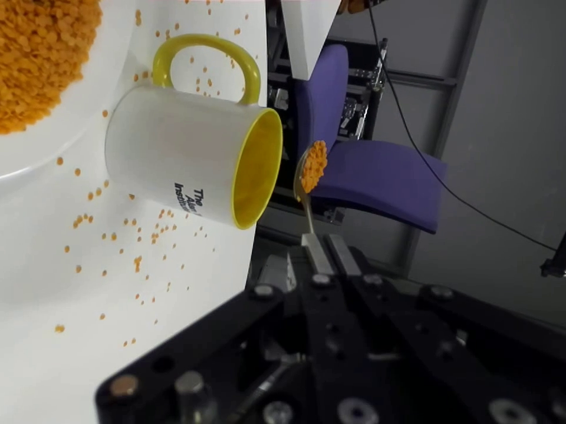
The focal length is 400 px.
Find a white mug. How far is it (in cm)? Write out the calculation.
Position in the image: (173, 144)
Endpoints: (175, 207), (227, 41)
Apparent span = sqrt((227 - 175)**2 + (207 - 41)**2) = 174 px
True span ~ 10.8 cm
Distance = focal length * true span / apparent span = 400 * 10.8 / 174 = 24.8 cm
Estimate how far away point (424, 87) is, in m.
2.677
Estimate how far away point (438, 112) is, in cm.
266.3
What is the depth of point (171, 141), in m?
0.245
